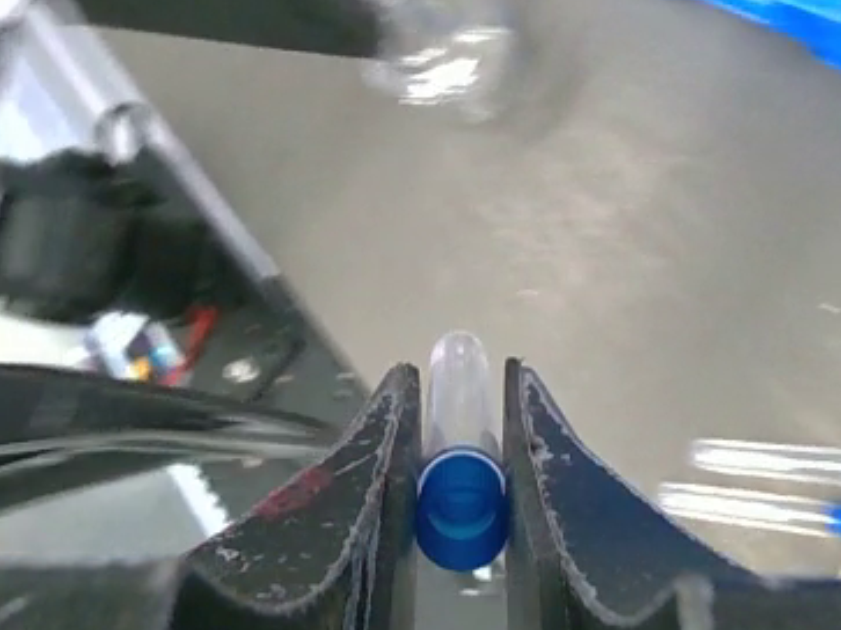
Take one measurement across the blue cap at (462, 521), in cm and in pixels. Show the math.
Real size ≈ 1.5 cm
Edge pixels: (462, 448), (462, 570)
Size in the image = 570 - 448 = 122 px
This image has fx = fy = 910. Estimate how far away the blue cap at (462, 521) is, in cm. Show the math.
Depth = focal length · real size / size in the image = 910 · 1.5 / 122 = 11.2 cm
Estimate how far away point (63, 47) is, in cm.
67.4
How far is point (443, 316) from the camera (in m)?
0.476
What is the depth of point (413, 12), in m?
0.438
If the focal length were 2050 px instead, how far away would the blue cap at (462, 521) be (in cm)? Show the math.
Depth = focal length · real size / size in the image = 2050 · 1.5 / 122 = 25.2 cm
